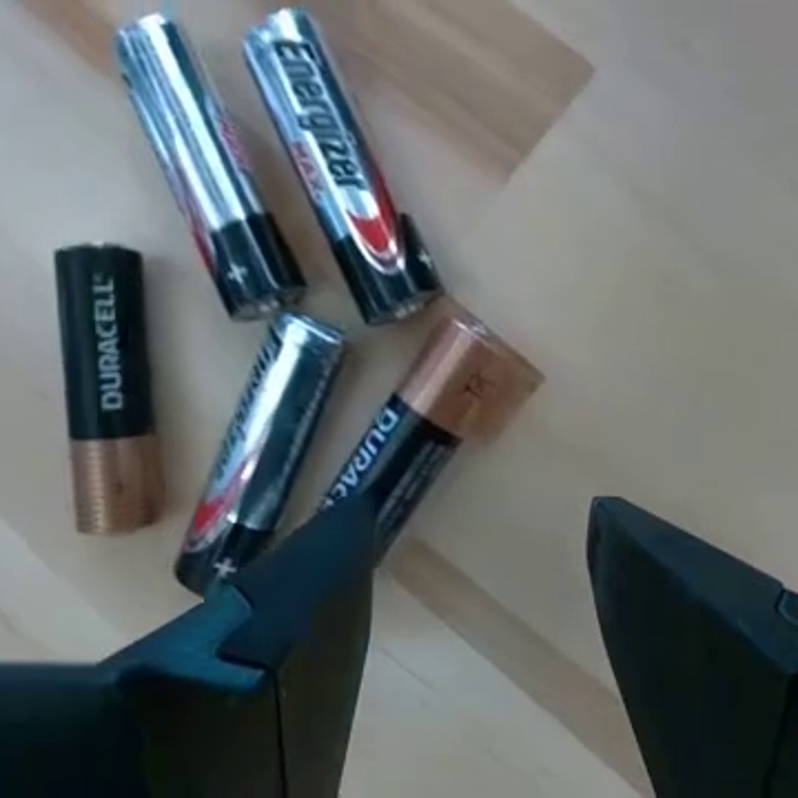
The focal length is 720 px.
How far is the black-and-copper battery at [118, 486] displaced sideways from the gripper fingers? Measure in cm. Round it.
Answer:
left by 6
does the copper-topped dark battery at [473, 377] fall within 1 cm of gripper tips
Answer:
no
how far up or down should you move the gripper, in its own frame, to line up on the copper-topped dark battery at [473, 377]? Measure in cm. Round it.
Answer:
up by 2
